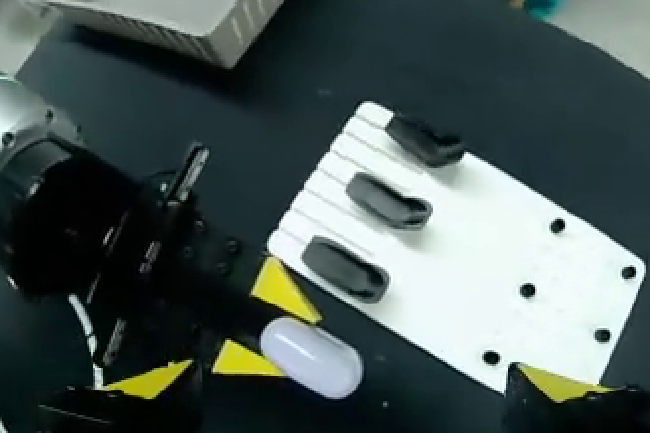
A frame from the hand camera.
[request] Depth estimate for the case, please. Give it in centimeters. Return JSON.
[reply] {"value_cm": 17.6}
[request] Need depth of the board from the camera. Give it in centimeters. Return JSON.
[reply] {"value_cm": 32.0}
[request] Give the true size of the case along its longest axis. Give it in centimeters. Return JSON.
[reply] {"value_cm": 5.0}
